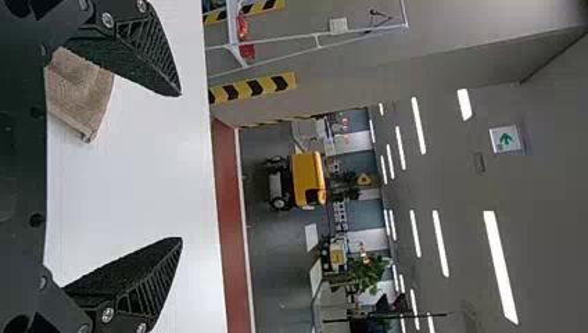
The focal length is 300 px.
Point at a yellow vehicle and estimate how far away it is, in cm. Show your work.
Position in the image: (297, 172)
Edge pixels: (293, 155), (299, 205)
Size in pixels = sqrt((299 - 293)^2 + (205 - 155)^2) = 50 px
Physical size ≈ 69.1 cm
Distance = focal length * physical size / size in pixels = 300 * 69.1 / 50 = 414.6 cm
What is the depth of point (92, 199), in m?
0.328
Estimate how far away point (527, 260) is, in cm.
290.6
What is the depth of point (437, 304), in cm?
673.3
